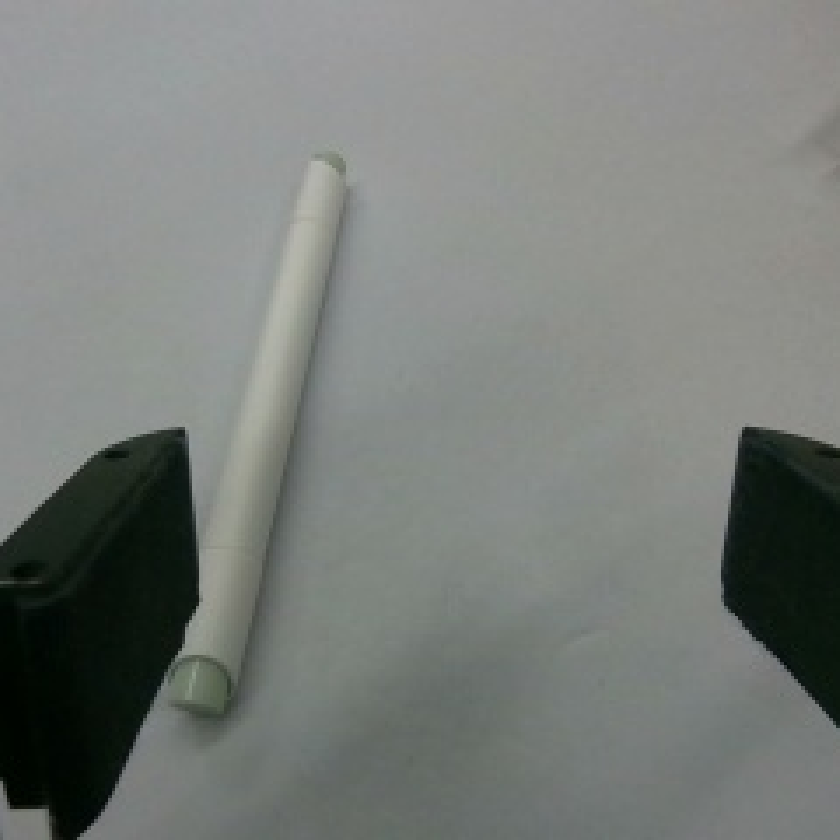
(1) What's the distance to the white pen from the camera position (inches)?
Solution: 7 in
